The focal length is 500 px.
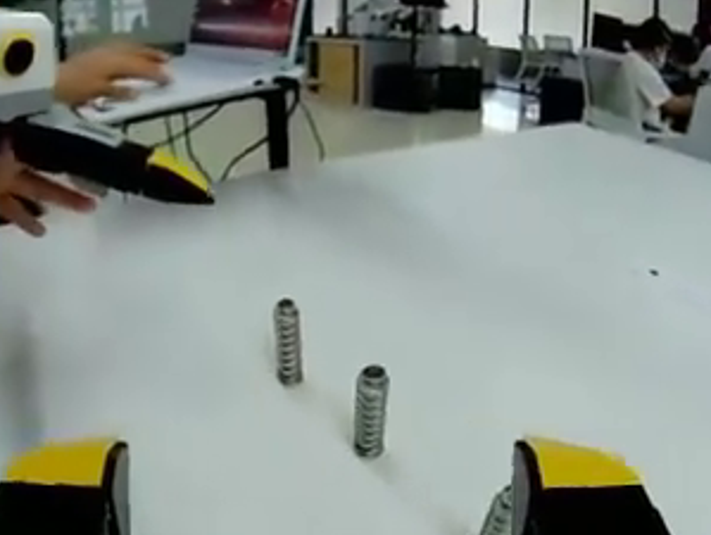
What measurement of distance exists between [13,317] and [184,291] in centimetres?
15.6

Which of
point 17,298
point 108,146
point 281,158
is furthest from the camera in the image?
point 281,158

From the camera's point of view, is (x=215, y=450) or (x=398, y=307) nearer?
(x=215, y=450)

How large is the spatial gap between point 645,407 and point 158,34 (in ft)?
18.90

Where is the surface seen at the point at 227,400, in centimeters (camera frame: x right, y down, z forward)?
(-7.8, 8.3, 29.8)

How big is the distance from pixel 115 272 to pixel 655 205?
2.233 ft

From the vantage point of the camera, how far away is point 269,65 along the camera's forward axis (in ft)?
1.86

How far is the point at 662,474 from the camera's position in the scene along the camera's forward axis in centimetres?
23.3

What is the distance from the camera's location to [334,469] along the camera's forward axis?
25.3cm

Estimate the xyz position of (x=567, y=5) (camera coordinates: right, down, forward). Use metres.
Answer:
(2.592, -3.009, 5.035)

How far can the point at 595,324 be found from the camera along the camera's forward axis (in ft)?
1.23

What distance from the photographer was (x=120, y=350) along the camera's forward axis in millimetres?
335

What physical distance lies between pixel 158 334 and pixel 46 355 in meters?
0.09

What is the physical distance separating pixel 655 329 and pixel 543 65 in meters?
5.33

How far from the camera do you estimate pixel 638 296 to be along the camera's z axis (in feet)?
1.35

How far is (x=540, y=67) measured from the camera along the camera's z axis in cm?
488.8

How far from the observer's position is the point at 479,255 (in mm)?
483

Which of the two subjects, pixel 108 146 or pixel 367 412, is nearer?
pixel 367 412

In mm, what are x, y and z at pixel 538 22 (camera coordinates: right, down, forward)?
(2264, -2860, 5264)

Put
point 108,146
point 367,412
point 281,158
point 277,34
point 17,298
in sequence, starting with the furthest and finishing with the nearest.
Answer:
point 281,158 > point 277,34 > point 17,298 > point 108,146 > point 367,412

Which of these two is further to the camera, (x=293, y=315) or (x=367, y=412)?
(x=293, y=315)

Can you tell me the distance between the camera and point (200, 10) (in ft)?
2.37

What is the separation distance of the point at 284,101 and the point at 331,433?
2.017 ft
